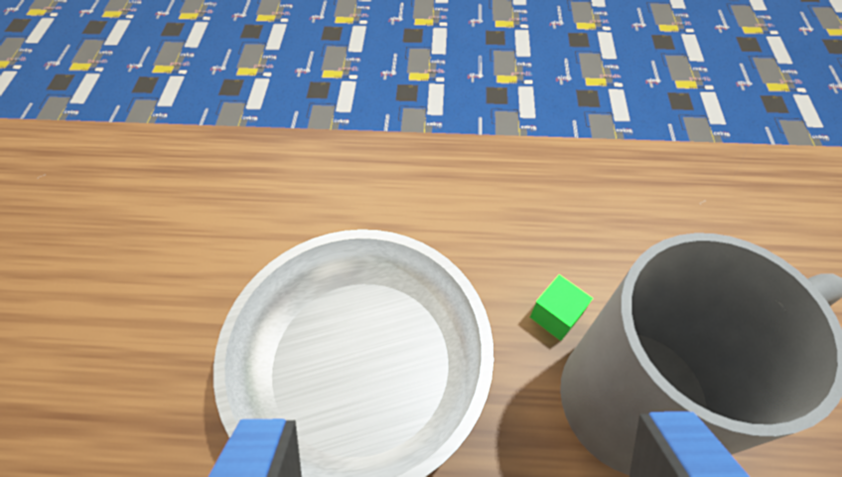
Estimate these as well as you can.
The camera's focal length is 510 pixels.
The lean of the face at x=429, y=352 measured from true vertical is 90 degrees.
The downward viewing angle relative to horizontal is 58 degrees.
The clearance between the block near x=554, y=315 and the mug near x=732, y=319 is 7 millimetres.
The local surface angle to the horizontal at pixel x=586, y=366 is 90 degrees.
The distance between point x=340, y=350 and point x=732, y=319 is 167 millimetres.
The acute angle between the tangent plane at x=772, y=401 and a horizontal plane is 90 degrees.
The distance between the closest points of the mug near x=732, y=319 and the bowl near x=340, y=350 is 34 millimetres.
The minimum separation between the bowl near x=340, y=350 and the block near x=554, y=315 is 28 millimetres.
